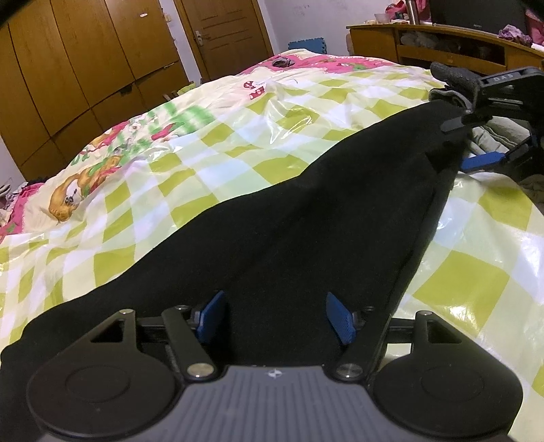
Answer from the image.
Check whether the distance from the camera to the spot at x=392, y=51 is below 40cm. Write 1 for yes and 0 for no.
0
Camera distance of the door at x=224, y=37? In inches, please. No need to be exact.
82in
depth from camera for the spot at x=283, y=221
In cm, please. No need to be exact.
19cm
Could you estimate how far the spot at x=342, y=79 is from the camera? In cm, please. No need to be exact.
52cm
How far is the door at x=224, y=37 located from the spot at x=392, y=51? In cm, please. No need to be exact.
194cm
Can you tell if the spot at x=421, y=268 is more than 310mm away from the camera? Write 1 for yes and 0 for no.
0
